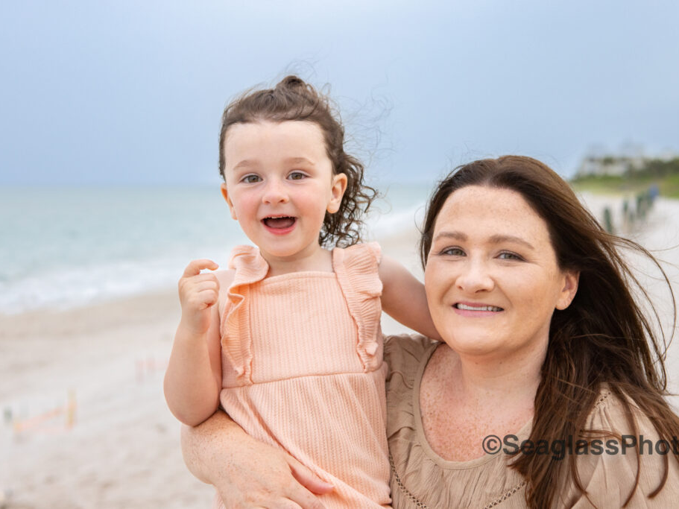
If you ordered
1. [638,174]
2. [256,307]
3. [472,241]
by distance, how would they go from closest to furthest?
[472,241] < [256,307] < [638,174]

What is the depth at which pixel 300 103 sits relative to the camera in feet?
7.72

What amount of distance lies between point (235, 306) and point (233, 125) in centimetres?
66

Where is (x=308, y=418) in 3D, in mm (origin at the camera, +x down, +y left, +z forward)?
(550, 103, 2116)

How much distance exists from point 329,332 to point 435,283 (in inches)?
18.1

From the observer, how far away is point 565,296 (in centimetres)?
208

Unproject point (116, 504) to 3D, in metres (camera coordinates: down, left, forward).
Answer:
(2.56, 2.29, 6.49)

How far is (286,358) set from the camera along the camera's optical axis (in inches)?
86.6

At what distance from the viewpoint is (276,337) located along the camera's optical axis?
2.24 m

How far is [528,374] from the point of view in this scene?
2.06 meters

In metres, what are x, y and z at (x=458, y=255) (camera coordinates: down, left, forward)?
(0.00, -0.38, 2.00)

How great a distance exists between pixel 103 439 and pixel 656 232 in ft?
36.3

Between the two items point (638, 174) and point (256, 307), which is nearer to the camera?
point (256, 307)

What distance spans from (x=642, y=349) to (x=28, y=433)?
8.81 m

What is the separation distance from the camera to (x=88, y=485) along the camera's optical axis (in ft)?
23.1

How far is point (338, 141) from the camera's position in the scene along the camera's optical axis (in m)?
2.54

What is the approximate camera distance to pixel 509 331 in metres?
1.90

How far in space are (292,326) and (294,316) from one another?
0.13ft

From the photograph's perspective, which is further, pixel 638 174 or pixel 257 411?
pixel 638 174

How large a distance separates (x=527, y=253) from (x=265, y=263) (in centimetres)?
97

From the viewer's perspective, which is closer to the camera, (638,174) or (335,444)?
(335,444)

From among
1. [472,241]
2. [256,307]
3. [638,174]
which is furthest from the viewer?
[638,174]

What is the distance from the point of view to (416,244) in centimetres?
248
